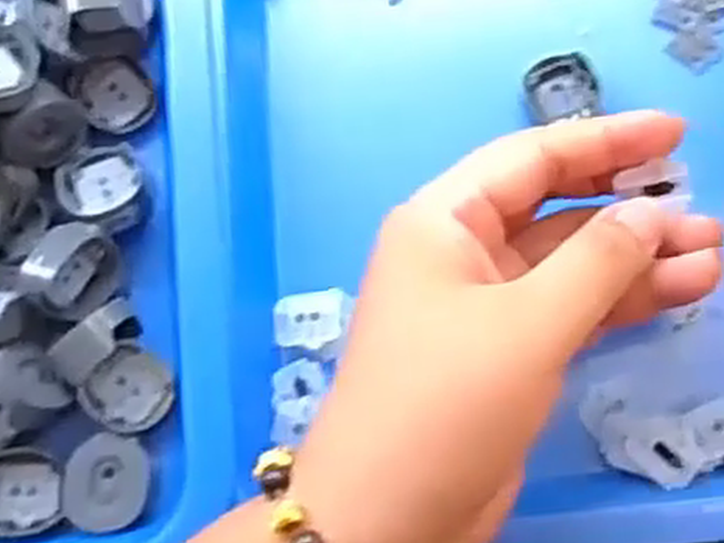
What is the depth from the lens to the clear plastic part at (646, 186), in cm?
32.7
